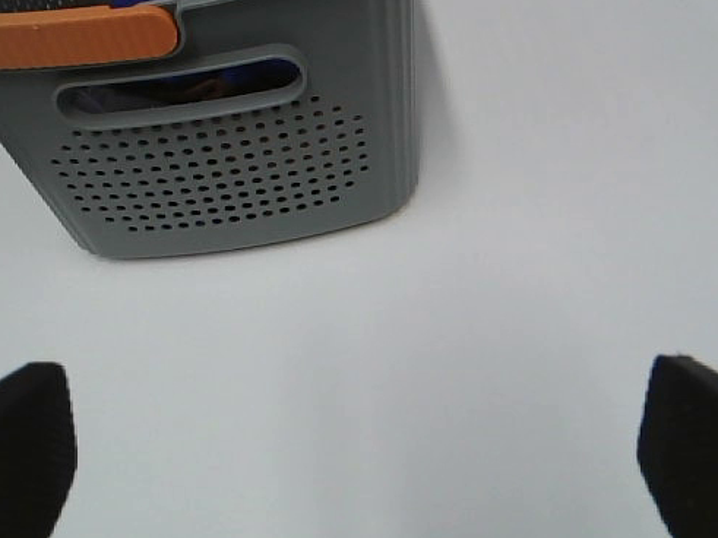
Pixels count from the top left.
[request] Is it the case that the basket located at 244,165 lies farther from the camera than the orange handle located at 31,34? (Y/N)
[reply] Y
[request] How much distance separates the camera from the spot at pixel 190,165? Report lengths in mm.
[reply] 390mm
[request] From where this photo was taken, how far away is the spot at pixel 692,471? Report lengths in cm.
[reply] 10.9cm
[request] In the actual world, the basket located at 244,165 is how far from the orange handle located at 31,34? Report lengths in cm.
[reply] 12.6cm
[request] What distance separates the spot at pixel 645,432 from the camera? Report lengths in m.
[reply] 0.124m
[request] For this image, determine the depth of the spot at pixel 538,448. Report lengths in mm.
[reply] 371mm
